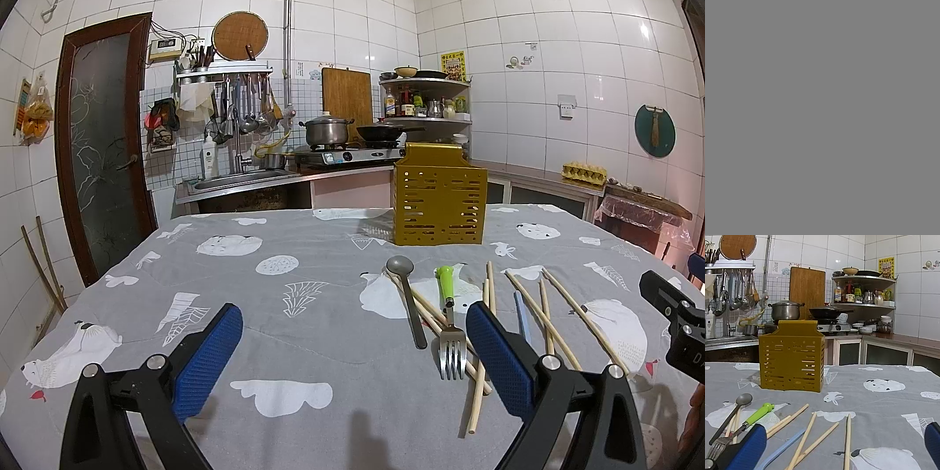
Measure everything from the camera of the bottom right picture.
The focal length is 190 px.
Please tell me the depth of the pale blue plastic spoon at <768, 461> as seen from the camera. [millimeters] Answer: 208 mm.
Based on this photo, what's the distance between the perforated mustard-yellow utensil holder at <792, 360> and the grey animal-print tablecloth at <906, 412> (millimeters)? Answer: 271 mm.
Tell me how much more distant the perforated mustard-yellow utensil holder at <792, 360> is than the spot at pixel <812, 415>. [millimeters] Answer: 99 mm.
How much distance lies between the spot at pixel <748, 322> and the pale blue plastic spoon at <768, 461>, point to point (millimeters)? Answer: 1643 mm.
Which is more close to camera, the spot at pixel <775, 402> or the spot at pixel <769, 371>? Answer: The spot at pixel <775, 402>.
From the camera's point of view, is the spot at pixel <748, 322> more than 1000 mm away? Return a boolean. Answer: True
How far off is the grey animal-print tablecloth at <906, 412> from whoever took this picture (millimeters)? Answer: 332 mm.
